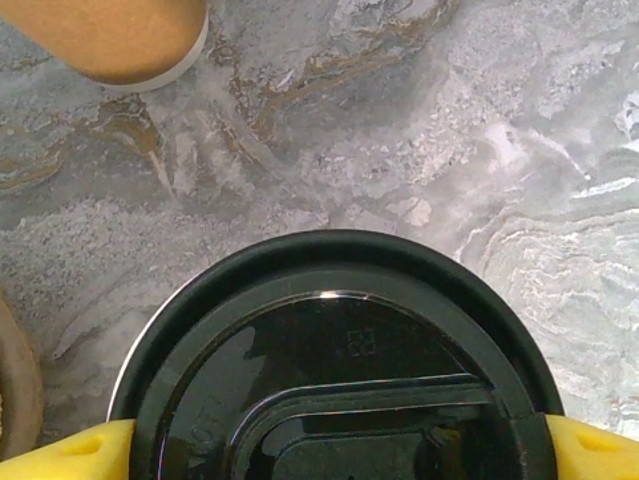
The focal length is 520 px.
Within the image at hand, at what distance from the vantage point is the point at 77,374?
201 mm

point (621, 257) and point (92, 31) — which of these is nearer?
point (92, 31)

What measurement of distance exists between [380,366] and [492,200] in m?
0.137

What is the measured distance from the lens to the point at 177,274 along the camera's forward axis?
0.677 ft

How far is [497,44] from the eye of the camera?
8.60 inches

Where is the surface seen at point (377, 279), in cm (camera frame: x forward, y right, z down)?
(8.9, 1.0, 0.7)

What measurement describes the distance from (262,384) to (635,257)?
0.175 m

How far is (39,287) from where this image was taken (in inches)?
8.19

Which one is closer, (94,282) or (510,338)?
(510,338)

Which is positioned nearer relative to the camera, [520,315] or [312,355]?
[312,355]

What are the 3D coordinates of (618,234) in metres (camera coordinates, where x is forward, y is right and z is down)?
(0.201, 0.117, -0.002)

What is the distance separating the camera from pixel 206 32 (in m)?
0.223

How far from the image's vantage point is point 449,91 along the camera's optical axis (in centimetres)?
21.6

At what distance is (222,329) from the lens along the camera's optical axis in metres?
0.087

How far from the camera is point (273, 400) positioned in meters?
0.087

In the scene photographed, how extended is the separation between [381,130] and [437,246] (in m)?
0.052
